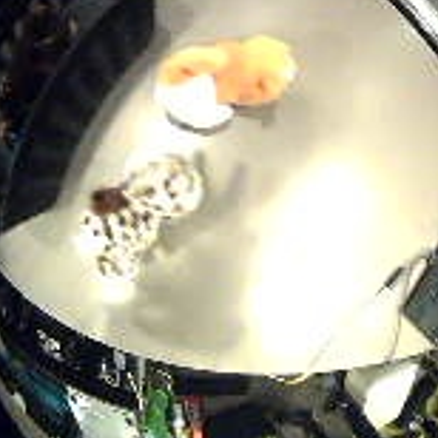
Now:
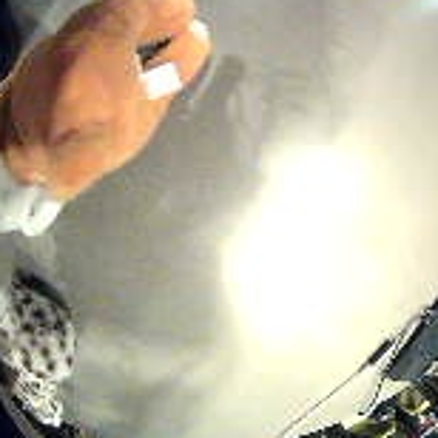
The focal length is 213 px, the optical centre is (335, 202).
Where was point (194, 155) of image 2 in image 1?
[287, 111]
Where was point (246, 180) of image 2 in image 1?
[308, 126]
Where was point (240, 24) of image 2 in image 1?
[302, 57]
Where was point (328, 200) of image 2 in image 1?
[347, 143]
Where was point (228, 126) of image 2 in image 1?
[301, 101]
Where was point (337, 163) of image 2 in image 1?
[350, 124]
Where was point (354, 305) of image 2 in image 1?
[369, 220]
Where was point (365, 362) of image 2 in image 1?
[382, 286]
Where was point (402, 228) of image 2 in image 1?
[395, 172]
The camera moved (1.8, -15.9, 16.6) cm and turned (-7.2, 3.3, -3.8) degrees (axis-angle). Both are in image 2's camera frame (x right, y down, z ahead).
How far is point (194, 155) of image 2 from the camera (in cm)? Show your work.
Match in image 1: (287, 111)
Lens distortion: too large to triangulate
Estimated depth: about 13.7 cm
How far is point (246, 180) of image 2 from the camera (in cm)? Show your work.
Match in image 1: (308, 126)
Lens distortion: too large to triangulate
Estimated depth: about 16.5 cm
